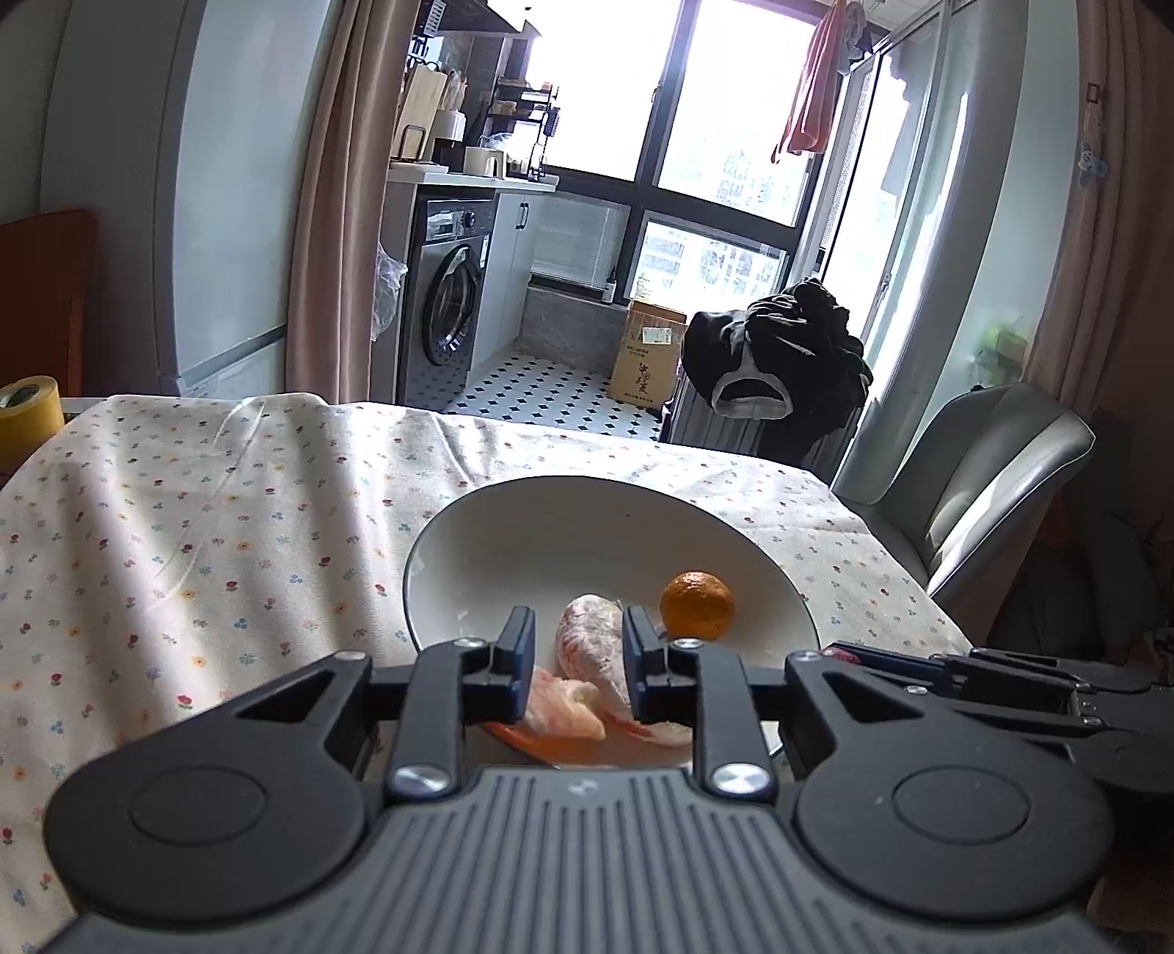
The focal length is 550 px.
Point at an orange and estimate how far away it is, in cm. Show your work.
Location: (695, 604)
Edges: (660, 601), (734, 608)
Apparent span = sqrt((734 - 660)^2 + (608 - 601)^2) = 74 px
Actual span: about 3.9 cm
Distance from the camera = focal length * actual span / apparent span = 550 * 3.9 / 74 = 29.0 cm
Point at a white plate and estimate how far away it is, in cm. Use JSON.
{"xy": [532, 541], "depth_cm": 31.0}
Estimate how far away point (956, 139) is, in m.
0.849
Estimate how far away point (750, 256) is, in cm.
248.3
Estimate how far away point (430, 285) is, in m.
1.593
